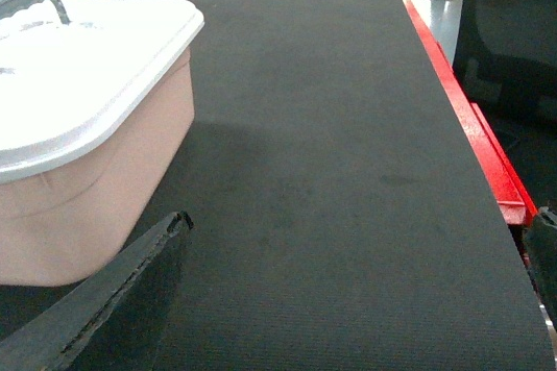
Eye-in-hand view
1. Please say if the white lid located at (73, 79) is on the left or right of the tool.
Left, judging by the image.
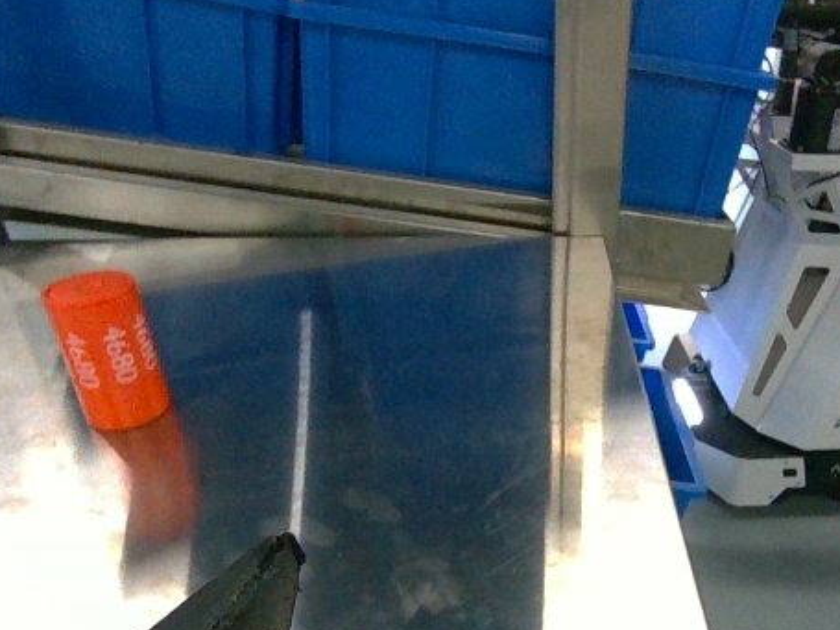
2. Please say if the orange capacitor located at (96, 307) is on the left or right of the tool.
Left, judging by the image.
